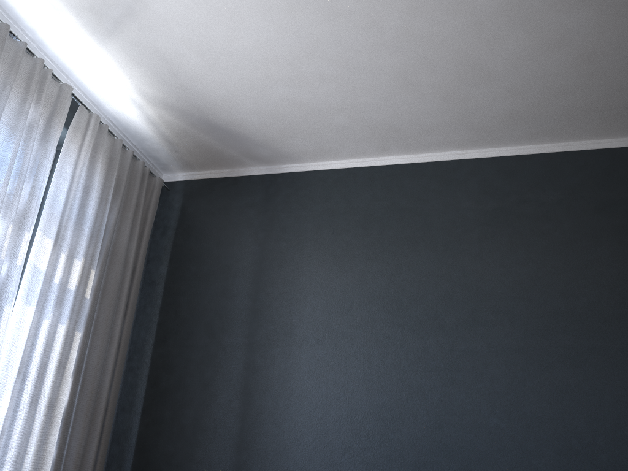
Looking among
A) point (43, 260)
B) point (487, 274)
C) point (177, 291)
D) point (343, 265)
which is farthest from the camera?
point (177, 291)

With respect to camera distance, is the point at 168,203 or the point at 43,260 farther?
the point at 168,203

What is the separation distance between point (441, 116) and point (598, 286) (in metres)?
1.32

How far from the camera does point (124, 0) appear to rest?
2.61m

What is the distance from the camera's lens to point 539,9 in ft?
8.21

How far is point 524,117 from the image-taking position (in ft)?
10.6

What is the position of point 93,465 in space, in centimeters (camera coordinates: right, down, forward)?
(-118, 119, 291)

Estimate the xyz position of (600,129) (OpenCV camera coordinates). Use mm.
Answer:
(1732, -693, 3293)

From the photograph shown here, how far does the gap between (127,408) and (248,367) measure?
32.9 inches

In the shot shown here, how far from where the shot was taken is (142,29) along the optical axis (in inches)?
109

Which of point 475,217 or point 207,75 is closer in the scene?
point 207,75

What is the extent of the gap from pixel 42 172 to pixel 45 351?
87 centimetres

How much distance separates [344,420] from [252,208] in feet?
5.19

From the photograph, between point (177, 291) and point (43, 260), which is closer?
point (43, 260)

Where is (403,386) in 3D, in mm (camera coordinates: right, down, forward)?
(510, 814, 3105)

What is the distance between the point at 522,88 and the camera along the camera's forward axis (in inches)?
118

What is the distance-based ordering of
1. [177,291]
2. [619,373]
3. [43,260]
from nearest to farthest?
[43,260]
[619,373]
[177,291]

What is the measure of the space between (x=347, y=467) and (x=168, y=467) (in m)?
1.09

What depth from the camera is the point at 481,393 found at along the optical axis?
2.99m

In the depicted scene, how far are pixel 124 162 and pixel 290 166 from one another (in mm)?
1133

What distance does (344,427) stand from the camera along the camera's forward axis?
310 centimetres

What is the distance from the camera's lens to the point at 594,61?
2781 millimetres

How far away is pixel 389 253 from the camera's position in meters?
3.45
